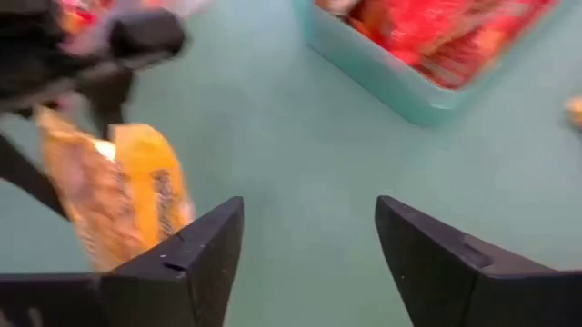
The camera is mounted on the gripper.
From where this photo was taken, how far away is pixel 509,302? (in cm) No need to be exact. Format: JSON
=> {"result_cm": 5}
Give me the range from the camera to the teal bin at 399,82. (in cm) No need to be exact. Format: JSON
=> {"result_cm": 23}
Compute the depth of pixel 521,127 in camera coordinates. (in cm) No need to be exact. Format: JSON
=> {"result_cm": 25}
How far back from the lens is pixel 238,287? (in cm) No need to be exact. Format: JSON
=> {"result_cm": 24}
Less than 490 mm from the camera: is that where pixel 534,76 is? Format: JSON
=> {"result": true}
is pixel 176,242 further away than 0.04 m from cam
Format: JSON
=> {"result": true}
